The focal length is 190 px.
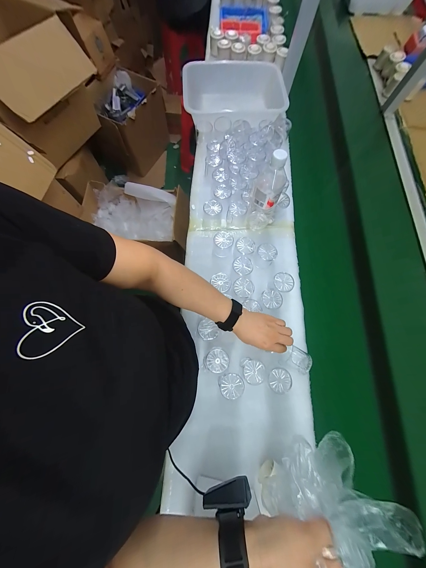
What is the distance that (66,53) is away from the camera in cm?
79.1

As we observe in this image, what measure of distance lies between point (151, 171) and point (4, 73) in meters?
1.02

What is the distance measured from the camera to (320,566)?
0.740 ft

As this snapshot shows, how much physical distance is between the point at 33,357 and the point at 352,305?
85.7 cm

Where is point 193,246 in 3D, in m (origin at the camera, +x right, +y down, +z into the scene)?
(-0.059, -0.115, 0.576)

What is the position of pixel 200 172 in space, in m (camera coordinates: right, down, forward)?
(-0.043, -0.389, 0.664)

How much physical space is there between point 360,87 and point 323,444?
1.58 m

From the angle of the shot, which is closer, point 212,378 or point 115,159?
point 212,378

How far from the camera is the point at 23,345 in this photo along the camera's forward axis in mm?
138

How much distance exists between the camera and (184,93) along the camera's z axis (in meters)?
0.75

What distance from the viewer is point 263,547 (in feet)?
0.78

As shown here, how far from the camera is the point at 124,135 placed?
1.27 meters

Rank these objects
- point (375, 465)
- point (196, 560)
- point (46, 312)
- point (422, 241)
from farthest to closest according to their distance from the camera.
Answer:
point (422, 241), point (375, 465), point (196, 560), point (46, 312)

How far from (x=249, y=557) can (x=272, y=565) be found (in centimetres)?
2.7

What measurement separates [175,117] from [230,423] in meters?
2.17

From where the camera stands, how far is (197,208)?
0.62 m

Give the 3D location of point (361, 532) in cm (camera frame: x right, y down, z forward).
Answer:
(20.3, 34.0, 26.0)

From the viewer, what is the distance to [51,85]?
764mm

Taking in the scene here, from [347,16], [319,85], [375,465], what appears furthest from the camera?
[347,16]

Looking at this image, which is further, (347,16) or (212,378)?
(347,16)

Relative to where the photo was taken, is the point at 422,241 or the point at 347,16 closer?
the point at 422,241

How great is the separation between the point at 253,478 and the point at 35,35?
5.512ft

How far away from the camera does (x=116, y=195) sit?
1.10m
